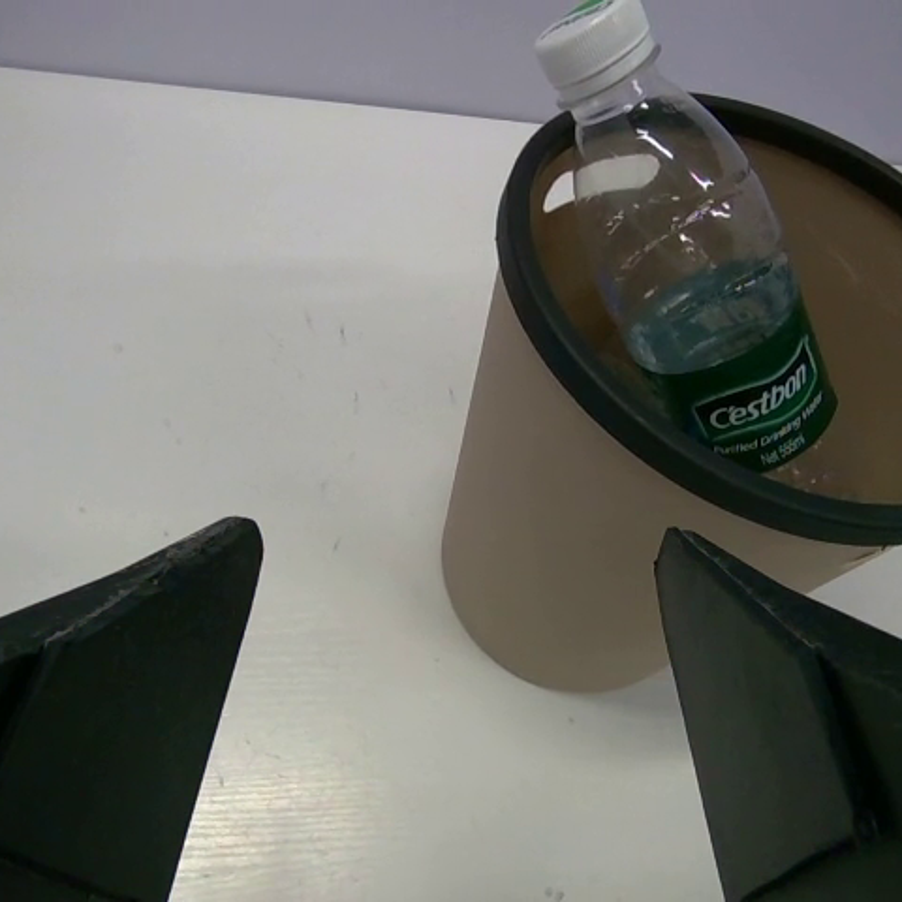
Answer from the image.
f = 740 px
[request] Which way should the gripper move sideways to get away from the bin located at <574, 474>, left or right?
[reply] left
[request] moving the gripper 100 mm forward: do the fingertips end up past the bin located at <574, 474>? (yes/no)
[reply] yes
[request] Assuming the gripper stays put, which way should the bottle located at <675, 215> be moved to align with it? Answer left or right.
[reply] left
